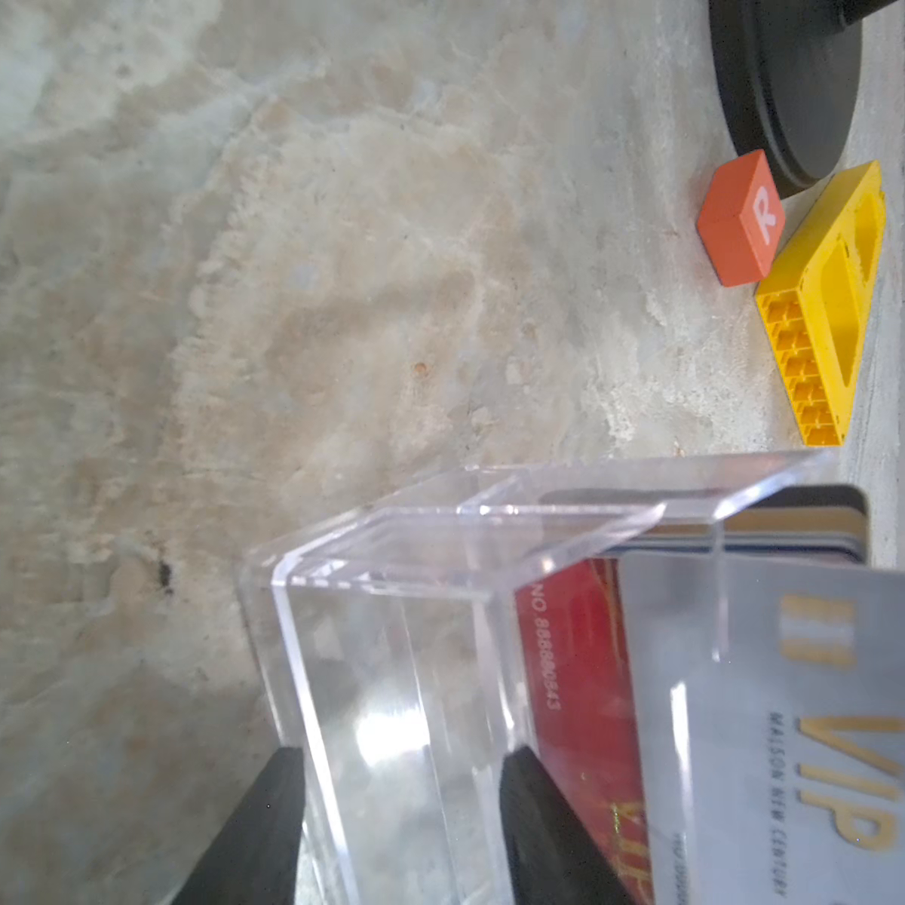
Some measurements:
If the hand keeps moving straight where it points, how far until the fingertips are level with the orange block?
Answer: Approximately 14.2 centimetres
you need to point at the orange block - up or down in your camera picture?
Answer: Up
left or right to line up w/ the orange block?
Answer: Right
